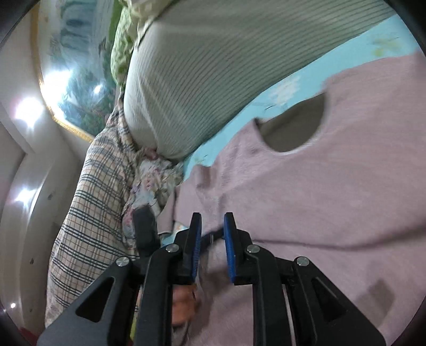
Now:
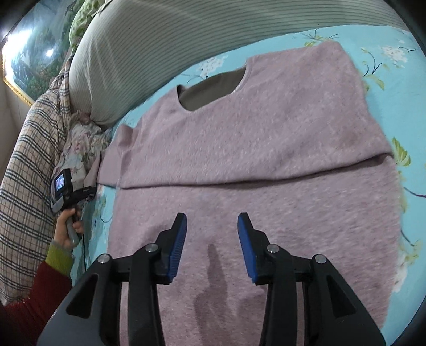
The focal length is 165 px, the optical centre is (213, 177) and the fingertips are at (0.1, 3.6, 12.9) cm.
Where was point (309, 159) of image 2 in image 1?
[410, 221]
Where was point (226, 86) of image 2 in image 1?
[311, 116]
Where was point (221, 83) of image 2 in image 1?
[305, 115]
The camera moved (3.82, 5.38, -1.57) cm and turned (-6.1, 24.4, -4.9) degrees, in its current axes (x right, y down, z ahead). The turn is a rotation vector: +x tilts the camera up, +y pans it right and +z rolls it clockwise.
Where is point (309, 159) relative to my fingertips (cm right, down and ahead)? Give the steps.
In image 1: (410, 221)
Lens distortion: too large to triangulate
Depth ≈ 13.5 cm
Right of the camera ≈ 9.0 cm
Down from the camera ≈ -1.6 cm
From the fingertips = (right, down, depth) − fingertips = (9.0, -1.6, 13.5) − (0.1, 3.6, 12.9) = (8.9, -5.2, 0.6) cm
If I closed now, would that point be between the fingertips? no
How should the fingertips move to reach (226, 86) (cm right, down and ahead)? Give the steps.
In image 1: (311, 116)
Lens distortion: too large to triangulate
Depth ≈ 24.9 cm
Right of the camera ≈ 2.2 cm
Down from the camera ≈ -15.3 cm
From the fingertips = (right, down, depth) − fingertips = (2.2, -15.3, 24.9) − (0.1, 3.6, 12.9) = (2.1, -18.9, 12.0) cm
If I closed now, would that point be between the fingertips? no
